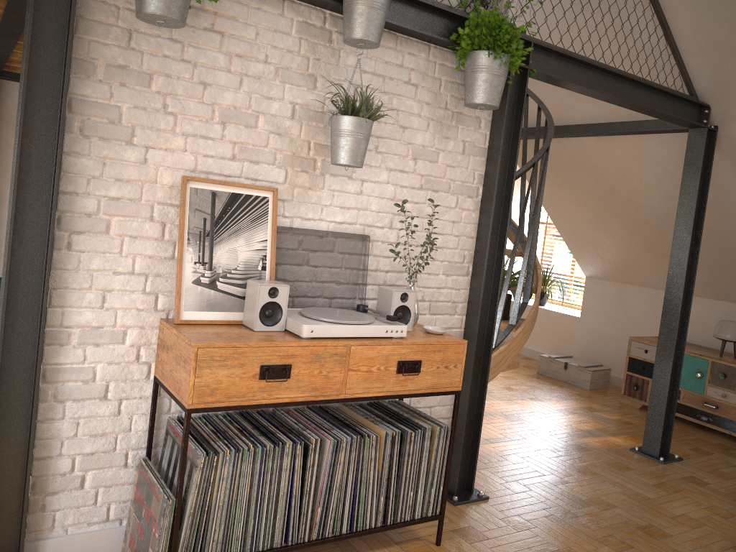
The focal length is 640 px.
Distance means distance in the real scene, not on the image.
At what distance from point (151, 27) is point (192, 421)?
1.56 m

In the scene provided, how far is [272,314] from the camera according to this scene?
2.55 m

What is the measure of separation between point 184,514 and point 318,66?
1896 mm

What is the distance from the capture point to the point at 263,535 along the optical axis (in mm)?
2439

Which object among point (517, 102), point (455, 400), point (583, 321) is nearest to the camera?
point (455, 400)

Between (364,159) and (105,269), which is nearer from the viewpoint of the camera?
(105,269)

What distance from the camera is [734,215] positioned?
4993 millimetres

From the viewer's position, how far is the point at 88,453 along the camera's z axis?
2.48m

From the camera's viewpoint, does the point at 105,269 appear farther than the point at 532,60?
No

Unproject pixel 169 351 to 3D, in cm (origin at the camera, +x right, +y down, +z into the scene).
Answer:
(-75, 39, 240)

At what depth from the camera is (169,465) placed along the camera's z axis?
2.48 meters

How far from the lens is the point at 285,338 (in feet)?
8.05

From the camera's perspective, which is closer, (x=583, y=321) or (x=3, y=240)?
(x=3, y=240)

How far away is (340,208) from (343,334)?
678mm

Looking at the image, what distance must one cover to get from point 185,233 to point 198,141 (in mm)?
380

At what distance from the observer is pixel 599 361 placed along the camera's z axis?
693cm

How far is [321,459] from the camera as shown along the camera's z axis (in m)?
2.59

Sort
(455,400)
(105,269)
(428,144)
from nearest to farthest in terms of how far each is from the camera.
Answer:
(105,269)
(455,400)
(428,144)

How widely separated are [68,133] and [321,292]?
4.05 ft

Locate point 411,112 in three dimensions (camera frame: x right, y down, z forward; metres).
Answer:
(0.21, -0.67, 3.13)

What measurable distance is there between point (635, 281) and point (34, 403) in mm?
5854

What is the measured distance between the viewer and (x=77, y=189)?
2.35 metres

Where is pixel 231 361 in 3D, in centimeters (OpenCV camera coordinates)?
(-49, 40, 227)
